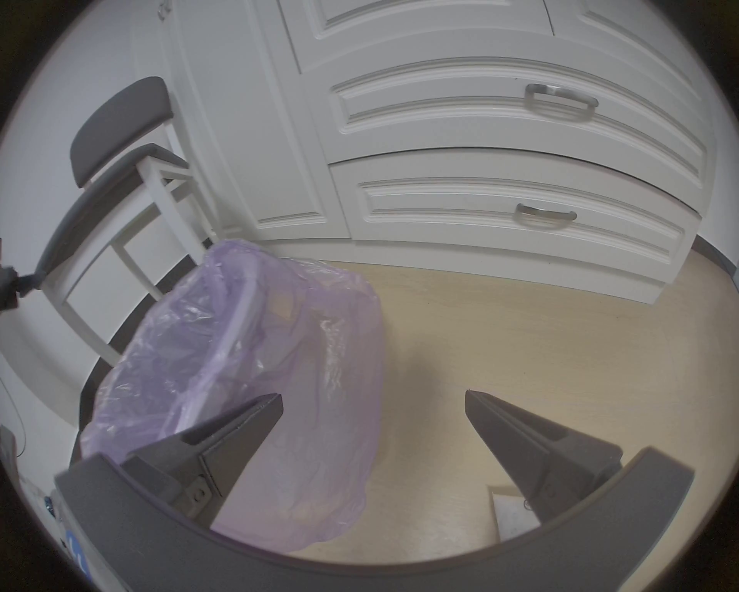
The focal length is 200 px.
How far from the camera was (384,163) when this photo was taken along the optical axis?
31.4 centimetres

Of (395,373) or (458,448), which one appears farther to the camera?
(395,373)

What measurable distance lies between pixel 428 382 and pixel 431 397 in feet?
0.08

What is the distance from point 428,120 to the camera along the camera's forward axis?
23.3 cm

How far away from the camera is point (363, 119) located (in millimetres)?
264

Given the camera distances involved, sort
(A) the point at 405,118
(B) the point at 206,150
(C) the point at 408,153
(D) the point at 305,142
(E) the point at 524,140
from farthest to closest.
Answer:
(B) the point at 206,150 > (D) the point at 305,142 > (C) the point at 408,153 > (A) the point at 405,118 > (E) the point at 524,140

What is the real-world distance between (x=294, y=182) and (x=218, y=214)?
0.46m

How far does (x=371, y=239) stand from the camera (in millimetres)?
454

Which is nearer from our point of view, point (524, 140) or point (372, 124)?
point (524, 140)

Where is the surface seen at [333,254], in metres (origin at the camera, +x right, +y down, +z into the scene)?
(-0.098, -0.118, 0.556)

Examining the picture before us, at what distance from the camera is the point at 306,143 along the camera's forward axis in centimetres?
32.8

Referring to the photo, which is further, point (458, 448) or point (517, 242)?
point (517, 242)

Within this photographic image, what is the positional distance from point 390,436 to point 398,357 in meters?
0.13

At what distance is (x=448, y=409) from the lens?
0.25 meters

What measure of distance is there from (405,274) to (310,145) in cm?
34.9

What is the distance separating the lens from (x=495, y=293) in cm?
36.9

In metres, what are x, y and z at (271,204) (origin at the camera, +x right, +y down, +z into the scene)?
(-0.269, -0.256, 0.490)

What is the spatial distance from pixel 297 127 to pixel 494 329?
532 millimetres

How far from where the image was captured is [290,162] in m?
0.38

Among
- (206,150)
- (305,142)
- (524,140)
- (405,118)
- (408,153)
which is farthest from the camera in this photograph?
(206,150)

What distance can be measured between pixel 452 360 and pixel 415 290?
0.574 feet

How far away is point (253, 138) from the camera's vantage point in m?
0.35

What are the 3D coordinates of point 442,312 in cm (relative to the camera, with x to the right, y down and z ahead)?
(14.3, 3.0, 37.1)
